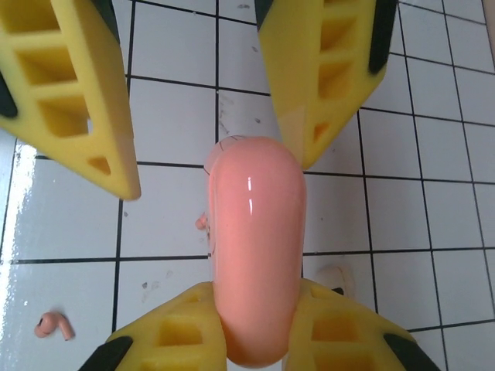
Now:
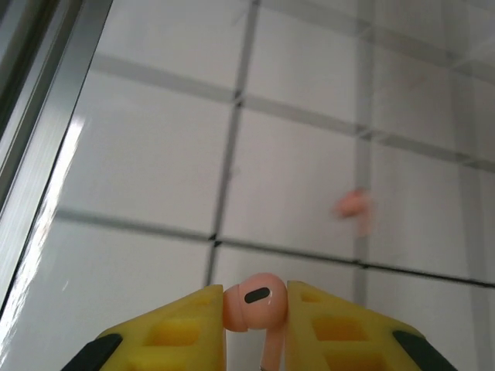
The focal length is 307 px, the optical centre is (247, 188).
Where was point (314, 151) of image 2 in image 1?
[180, 187]
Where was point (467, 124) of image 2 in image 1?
hidden
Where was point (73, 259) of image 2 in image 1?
[28, 287]
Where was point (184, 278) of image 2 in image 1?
[100, 285]
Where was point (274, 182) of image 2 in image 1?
[154, 214]
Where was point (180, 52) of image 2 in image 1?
hidden
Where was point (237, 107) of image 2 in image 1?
hidden
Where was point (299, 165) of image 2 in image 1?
[170, 199]
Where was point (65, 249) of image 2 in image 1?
[21, 282]
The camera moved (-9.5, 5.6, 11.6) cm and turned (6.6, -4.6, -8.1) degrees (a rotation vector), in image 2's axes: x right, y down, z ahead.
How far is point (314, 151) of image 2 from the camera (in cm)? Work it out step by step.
In image 1: (180, 187)
Lens distortion: small
Without the rotation = (180, 187) rotated by (-6.6, 4.6, 8.1) degrees = (203, 215)
Parallax in x = 203 - 314 = -111 px
Pixels from centre = 203 - 247 = -44 px
Depth = (focal length * move right - pixels from centre * move ahead) / parallax = (307 * (-9.5) - (-44) * 11.6) / (-111) = (-2916.5 - (-510.4)) / (-111) = -2406.1 / (-111) = 21.7 cm
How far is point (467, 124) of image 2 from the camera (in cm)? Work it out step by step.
In image 1: hidden, so can't triangulate
Depth by eye ≈ 26.9 cm
